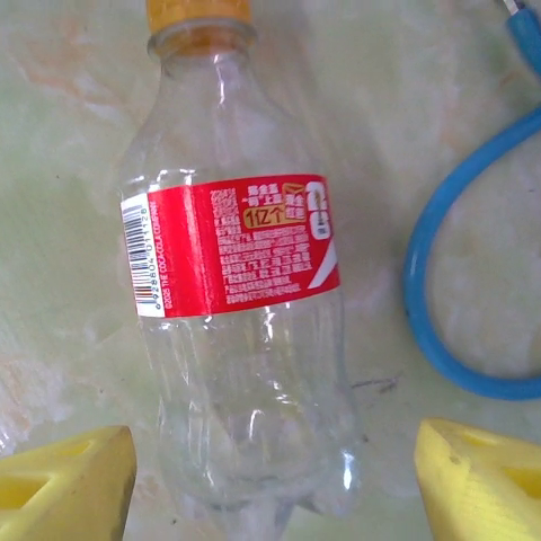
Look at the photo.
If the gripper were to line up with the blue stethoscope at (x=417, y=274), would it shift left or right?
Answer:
Looks like right.
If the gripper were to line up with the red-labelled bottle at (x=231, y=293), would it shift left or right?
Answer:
Looks like left.
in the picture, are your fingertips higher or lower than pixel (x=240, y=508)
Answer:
The fingertips are higher in the picture.
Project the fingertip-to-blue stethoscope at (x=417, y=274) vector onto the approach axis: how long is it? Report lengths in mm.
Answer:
Roughly 86 mm ahead of the tips.
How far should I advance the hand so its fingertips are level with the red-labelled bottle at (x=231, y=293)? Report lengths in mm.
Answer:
Close to 24 mm.
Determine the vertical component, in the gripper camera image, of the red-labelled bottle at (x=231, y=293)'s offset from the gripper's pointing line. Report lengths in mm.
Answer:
Roughly 23 mm up.
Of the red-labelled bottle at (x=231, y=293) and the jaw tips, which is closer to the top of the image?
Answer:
The red-labelled bottle at (x=231, y=293) is nearer the top of the image than the jaw tips.
